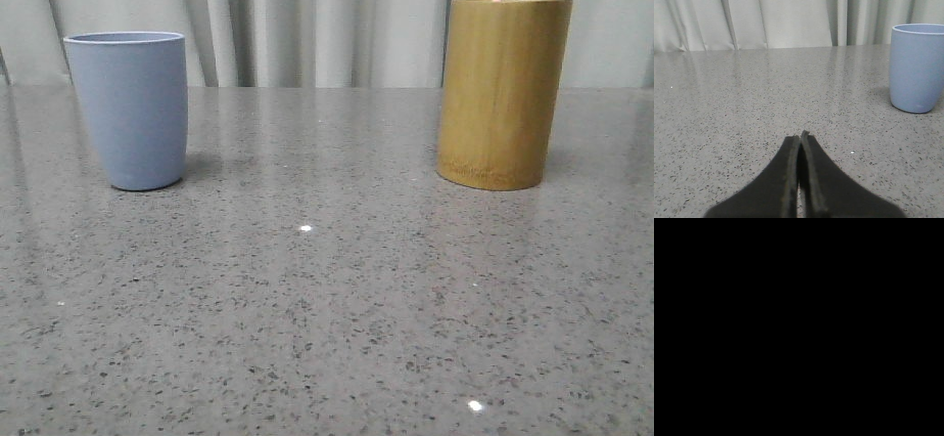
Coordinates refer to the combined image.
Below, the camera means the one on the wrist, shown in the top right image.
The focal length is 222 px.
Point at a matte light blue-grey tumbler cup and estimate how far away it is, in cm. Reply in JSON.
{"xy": [917, 68], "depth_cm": 26.3}
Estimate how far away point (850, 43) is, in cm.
69.5
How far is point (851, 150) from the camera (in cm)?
23.2
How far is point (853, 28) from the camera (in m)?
0.678
